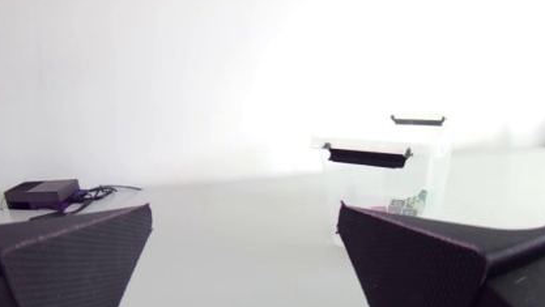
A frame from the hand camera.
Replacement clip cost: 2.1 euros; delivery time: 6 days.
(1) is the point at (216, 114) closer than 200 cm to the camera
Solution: Yes.
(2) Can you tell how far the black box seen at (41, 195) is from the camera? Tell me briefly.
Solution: Somewhere near 62.0 cm.
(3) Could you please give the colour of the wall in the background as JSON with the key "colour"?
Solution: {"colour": "white"}
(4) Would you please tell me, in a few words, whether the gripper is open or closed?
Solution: It is open.
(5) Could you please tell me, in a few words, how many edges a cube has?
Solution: Twelve edges
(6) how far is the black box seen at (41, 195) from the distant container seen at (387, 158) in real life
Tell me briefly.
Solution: Roughly 81.9 cm in a straight line.
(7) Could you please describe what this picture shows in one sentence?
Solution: Two dark gripper fingers reach over a pale surface, with a clear plastic container with black clips on the right and a dark box-like object with cables on the left.
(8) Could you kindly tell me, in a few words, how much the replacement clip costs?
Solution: 2.1 euros
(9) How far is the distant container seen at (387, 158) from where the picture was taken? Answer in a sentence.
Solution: It's about 33.2 cm away.
